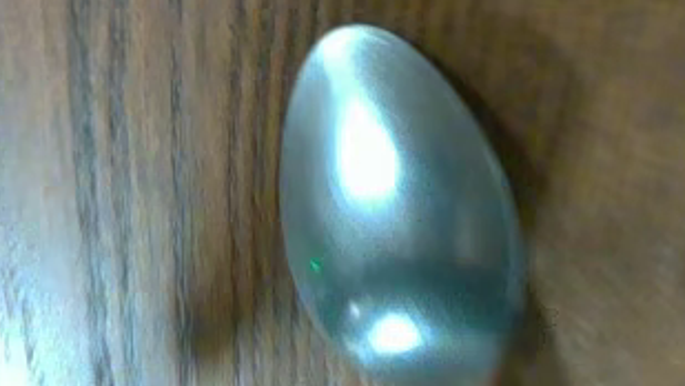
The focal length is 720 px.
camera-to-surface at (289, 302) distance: 4.0 inches.
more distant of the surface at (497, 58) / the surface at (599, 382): The surface at (599, 382).
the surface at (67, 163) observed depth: 3.6 inches.
